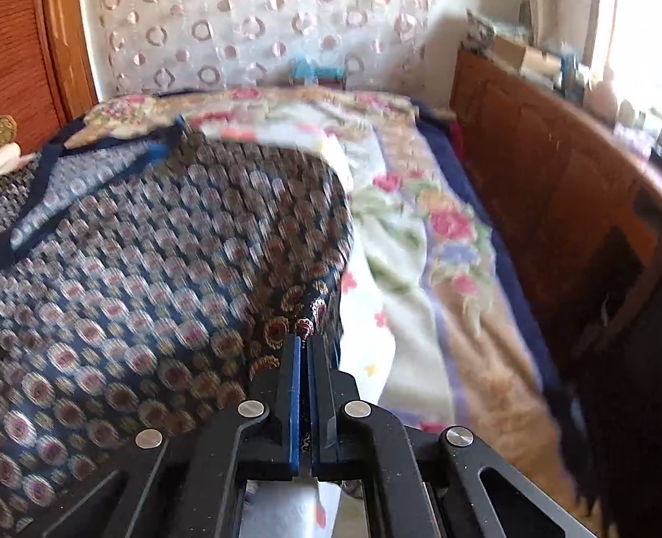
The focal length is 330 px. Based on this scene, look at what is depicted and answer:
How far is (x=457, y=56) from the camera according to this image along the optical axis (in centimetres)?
164.2

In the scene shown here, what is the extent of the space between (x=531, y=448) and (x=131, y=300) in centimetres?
53.5

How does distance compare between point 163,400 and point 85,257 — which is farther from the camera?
point 85,257

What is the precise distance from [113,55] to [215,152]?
220.6 cm

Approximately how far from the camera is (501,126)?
1299 millimetres

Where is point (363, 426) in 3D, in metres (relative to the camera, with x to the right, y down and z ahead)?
(0.008, 0.037, 0.071)

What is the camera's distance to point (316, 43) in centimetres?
161.3

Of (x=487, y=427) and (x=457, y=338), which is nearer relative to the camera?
(x=487, y=427)

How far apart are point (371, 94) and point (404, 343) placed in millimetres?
1165

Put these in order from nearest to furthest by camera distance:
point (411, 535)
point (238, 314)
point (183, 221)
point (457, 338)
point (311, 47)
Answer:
point (411, 535)
point (238, 314)
point (183, 221)
point (457, 338)
point (311, 47)

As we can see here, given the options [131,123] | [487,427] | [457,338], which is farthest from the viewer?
[131,123]

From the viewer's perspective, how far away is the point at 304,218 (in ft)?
0.756

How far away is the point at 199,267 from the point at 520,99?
1.500 m

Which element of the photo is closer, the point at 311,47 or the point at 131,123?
the point at 131,123

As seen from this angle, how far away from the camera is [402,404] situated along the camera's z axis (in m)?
0.420

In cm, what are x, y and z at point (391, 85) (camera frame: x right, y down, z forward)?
(39.7, -112.7, 178.2)

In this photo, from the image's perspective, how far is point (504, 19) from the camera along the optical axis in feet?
4.540

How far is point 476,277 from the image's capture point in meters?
0.589

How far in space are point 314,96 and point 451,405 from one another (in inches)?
47.21

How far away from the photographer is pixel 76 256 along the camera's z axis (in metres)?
0.196

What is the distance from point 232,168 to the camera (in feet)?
0.885

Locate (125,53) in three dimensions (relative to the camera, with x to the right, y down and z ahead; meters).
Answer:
(-1.311, -1.426, 1.490)

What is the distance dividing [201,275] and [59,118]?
1444 mm
